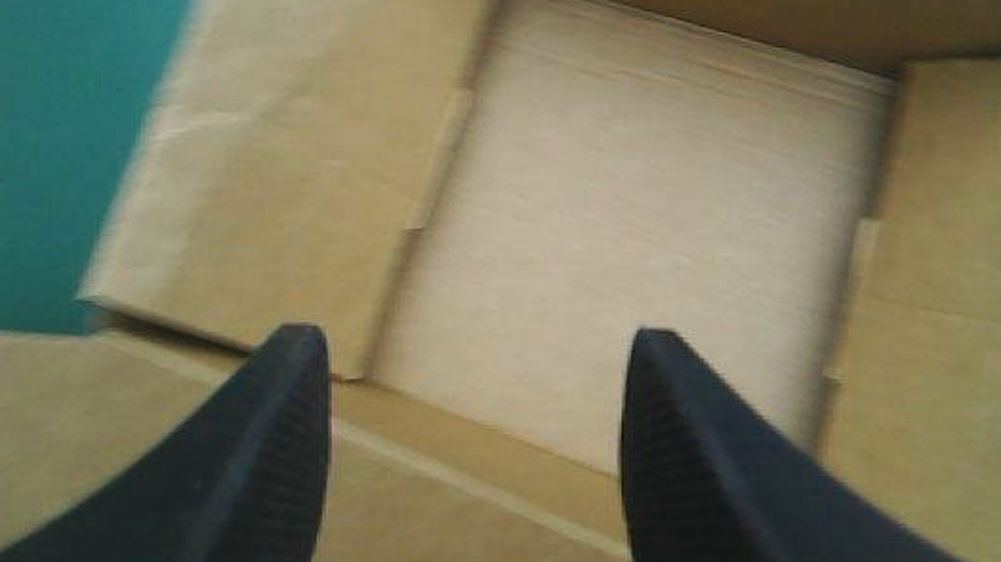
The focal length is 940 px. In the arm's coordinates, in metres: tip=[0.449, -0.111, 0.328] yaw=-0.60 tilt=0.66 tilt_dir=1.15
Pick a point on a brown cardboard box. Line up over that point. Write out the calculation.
Brown cardboard box: at (656, 208)
Where the gripper would land: (551, 412)
Gap right in the picture ≈ 0.041 m
Gap up in the picture ≈ 0.078 m
Picture right, in the arm's axes = (cos(yaw), sin(yaw)) = (cos(-0.60), sin(-0.60)) = (0.825, -0.565)
Picture up, in the arm's axes = (-sin(yaw), cos(yaw)) = (0.565, 0.825)
Move = gap right * picture right + gap up * picture up = 0.041 * (0.825, -0.565) + 0.078 * (0.565, 0.825) = (0.078, 0.041) m
Goal = tip + move = (0.449, -0.111) + (0.078, 0.041) = (0.527, -0.070) m
Distance to move = sqrt(0.078^2 + 0.041^2) = 0.088 m
Lined up to begin with (within 0.02 m)? 0.088 >= 0.02, so no
